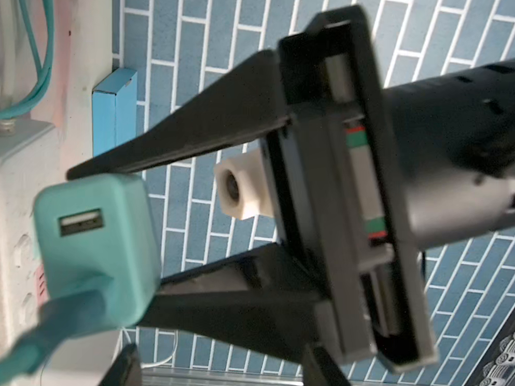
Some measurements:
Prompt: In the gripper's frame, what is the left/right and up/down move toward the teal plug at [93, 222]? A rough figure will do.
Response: Correction is 3 centimeters to the left and 3 centimeters up.

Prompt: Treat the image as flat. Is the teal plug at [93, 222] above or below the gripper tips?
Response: In the image, the teal plug at [93, 222] is above the gripper tips.

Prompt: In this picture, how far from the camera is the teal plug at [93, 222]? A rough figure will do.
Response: Estimated at 10 centimeters.

